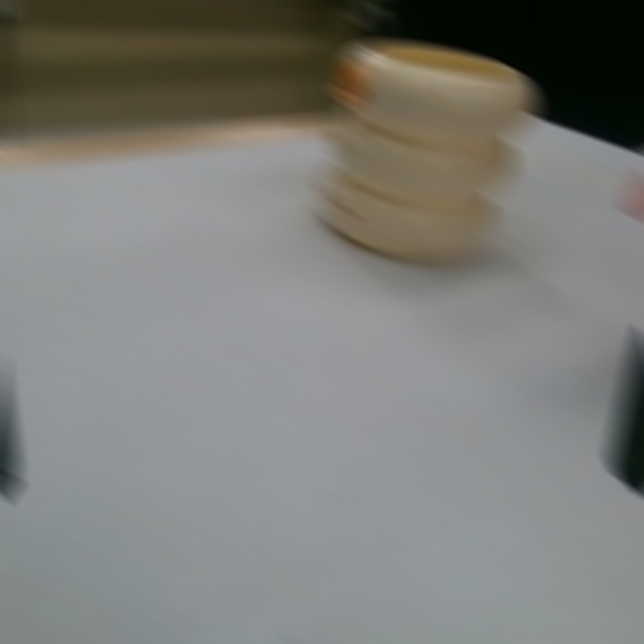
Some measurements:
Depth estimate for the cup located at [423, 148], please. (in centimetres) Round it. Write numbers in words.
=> Thirty-two centimetres
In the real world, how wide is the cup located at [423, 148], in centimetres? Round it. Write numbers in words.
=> Ten centimetres
